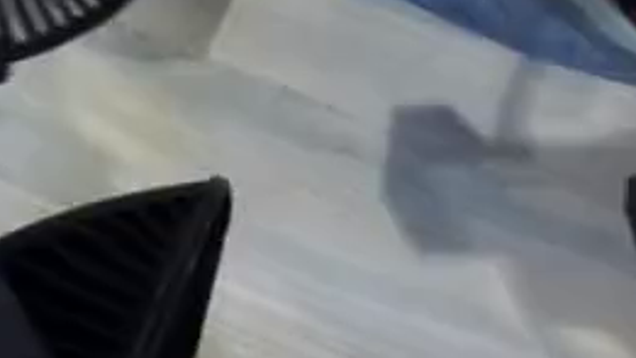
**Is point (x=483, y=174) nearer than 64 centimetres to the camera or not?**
yes

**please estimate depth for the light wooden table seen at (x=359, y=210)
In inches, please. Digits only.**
15.0

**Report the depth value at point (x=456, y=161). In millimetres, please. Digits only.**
362

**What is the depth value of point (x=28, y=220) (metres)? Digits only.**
0.446

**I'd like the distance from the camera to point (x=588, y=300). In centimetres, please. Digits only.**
35.2

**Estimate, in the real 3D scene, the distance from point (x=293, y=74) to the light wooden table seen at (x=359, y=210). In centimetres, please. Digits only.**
6.5

